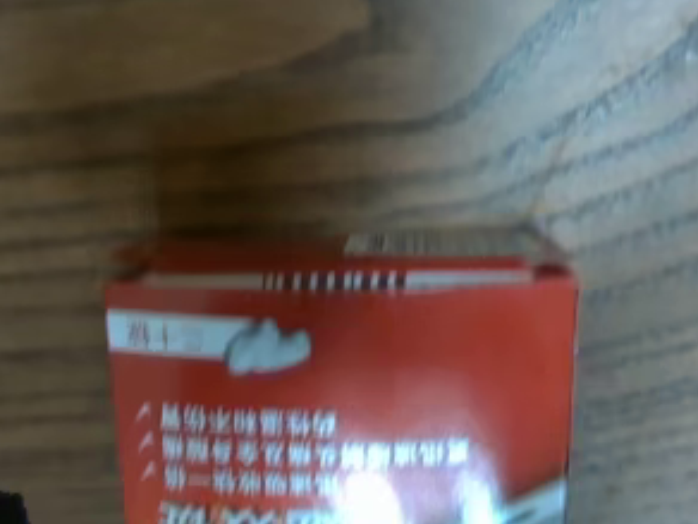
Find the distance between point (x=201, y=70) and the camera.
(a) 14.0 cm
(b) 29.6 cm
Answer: (a) 14.0 cm
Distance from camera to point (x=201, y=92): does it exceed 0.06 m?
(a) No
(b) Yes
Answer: (b) Yes
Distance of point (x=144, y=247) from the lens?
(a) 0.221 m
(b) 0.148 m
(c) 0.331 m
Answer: (b) 0.148 m
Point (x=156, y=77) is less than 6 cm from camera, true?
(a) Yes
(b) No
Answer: (b) No
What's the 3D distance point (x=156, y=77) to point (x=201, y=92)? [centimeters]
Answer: 0.8 cm
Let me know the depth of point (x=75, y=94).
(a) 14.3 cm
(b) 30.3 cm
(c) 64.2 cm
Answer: (a) 14.3 cm
